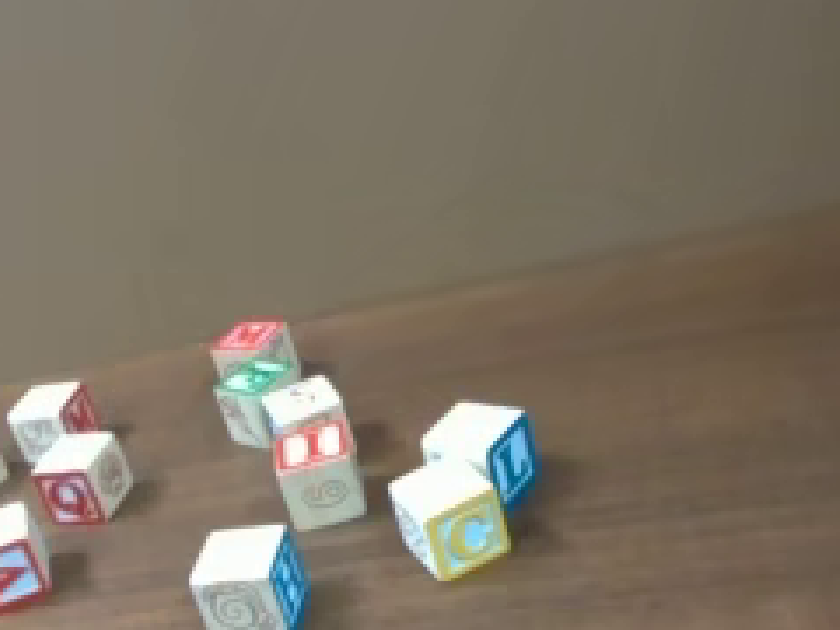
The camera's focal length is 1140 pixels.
I'm curious, is the pale red-edged cube @ (78,477) wider than 0.03 metres? yes
Tell me which way the pale red-edged cube @ (78,477) should move sideways to be centred in the frame. right
